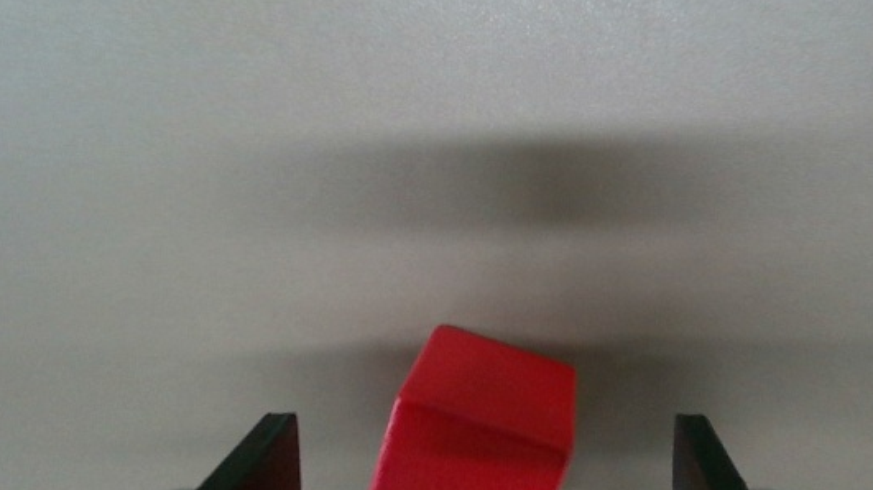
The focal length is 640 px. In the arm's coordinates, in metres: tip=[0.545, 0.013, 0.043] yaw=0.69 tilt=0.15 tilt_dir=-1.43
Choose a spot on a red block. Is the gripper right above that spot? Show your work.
Red block: pixel (474, 466)
Where the gripper would land: (492, 410)
Offset right in the picture ≈ -0.005 m
Offset up in the picture ≈ -0.012 m
Picture right, in the arm's axes = (cos(yaw), sin(yaw)) = (cos(0.69), sin(0.69)) = (0.771, 0.637)
Picture up, in the arm's axes = (-sin(yaw), cos(yaw)) = (-0.637, 0.771)
Move = offset right × picture right + offset up × picture up = -0.005 × (0.771, 0.637) + (-0.012) × (-0.637, 0.771) = (0.004, -0.012) m
New position = tip + move = (0.545, 0.013) + (0.004, -0.012) = (0.549, 0.001) m
Length of the move = √(0.004² + (-0.012)²) = 0.013 m
Lined up (within 0.02 m)? 0.013 < 0.02, so yes
